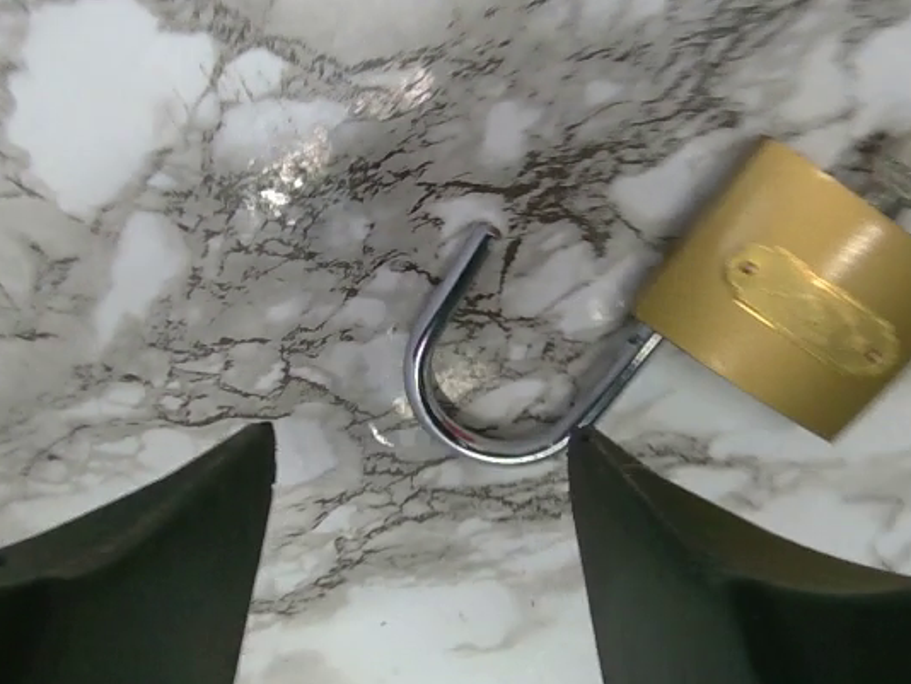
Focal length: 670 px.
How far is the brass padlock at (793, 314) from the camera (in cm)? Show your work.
True span ≈ 4.9 cm
Edge pixels: (740, 387), (873, 207)
Span in pixels = √((873 - 740)² + (387 - 207)²) = 224 px
Depth = focal length · true span / span in pixels = 670 · 4.9 / 224 = 14.7 cm
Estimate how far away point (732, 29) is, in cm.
14.8
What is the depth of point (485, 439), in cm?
19.4
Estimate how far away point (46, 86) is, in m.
0.16
